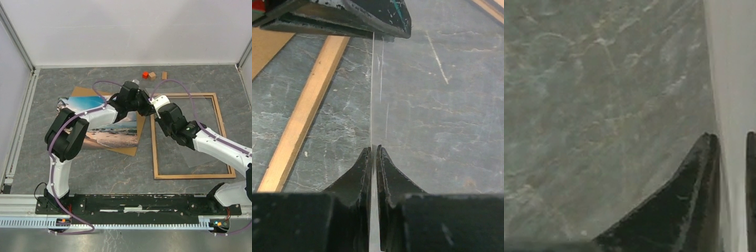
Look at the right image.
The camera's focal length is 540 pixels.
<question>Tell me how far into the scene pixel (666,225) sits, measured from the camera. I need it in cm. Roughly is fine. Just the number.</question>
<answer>9</answer>
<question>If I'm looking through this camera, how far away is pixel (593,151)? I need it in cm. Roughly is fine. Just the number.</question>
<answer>28</answer>
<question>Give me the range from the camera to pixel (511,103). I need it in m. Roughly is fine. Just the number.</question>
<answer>0.23</answer>
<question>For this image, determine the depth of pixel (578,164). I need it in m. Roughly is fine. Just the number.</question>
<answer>0.28</answer>
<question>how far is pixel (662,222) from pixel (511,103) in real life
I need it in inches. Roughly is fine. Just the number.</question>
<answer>6</answer>
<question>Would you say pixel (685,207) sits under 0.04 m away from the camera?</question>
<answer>no</answer>
